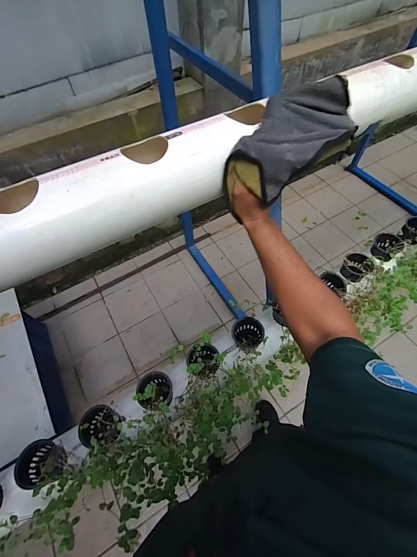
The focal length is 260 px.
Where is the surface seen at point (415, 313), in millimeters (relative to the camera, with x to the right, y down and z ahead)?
(1247, 208, 1556)

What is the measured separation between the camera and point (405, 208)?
201.5 cm

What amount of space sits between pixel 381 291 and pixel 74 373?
153.4 cm

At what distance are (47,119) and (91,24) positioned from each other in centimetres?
49.4

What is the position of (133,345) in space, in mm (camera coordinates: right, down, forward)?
(-462, 408, 1583)

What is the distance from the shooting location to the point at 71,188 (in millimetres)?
303

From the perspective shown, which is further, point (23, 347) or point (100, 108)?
point (100, 108)

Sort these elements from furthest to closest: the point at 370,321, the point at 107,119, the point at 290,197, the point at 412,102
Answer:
the point at 290,197
the point at 107,119
the point at 370,321
the point at 412,102

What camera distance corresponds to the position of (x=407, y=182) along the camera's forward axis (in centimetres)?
223.7

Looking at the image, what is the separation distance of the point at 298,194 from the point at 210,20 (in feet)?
4.075

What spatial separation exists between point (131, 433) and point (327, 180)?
2346mm

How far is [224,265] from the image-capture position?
5.905 ft

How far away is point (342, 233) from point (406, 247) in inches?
51.13

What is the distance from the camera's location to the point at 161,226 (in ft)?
6.521

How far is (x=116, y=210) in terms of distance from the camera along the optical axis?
329 mm

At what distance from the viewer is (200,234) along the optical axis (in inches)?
76.92

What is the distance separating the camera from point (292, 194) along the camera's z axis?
2076 millimetres

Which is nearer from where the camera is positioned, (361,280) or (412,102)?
(412,102)

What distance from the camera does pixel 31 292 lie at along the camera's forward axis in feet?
5.628

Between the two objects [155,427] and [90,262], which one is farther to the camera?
[90,262]

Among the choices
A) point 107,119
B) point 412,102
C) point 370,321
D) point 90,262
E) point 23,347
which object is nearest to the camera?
point 412,102

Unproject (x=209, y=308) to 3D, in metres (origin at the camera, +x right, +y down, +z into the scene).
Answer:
(0.004, 0.195, 1.660)

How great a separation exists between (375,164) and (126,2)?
2063 millimetres
